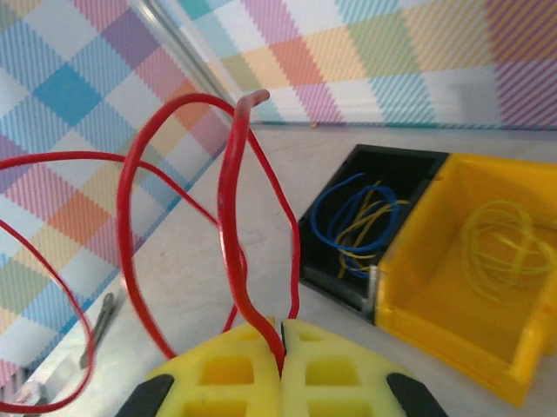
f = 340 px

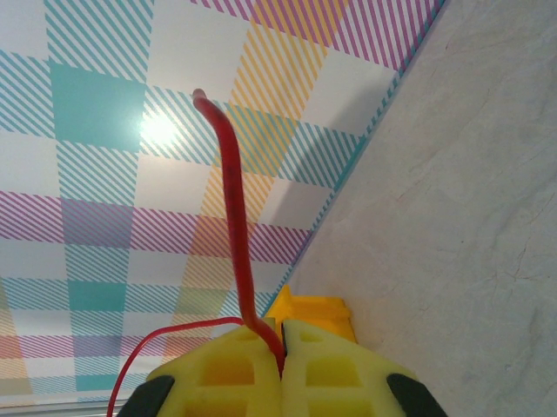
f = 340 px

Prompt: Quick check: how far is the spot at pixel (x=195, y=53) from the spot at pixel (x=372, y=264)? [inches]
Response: 11.3 in.

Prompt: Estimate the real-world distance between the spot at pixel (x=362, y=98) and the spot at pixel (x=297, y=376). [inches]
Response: 15.3 in.

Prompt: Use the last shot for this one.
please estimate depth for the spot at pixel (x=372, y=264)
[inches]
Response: 14.6 in.

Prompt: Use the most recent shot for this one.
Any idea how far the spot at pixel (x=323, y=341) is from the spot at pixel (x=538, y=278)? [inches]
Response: 8.1 in.

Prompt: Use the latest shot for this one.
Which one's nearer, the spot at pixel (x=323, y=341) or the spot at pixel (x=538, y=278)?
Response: The spot at pixel (x=323, y=341).

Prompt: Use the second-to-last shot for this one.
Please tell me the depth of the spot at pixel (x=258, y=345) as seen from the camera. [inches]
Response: 3.0 in.

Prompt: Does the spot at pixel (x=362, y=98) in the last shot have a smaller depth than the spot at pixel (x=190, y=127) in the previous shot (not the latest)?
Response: Yes.

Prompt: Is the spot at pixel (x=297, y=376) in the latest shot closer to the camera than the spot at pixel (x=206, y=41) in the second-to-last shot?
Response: Yes.

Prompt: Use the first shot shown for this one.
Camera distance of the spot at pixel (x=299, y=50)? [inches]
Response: 22.1 in.

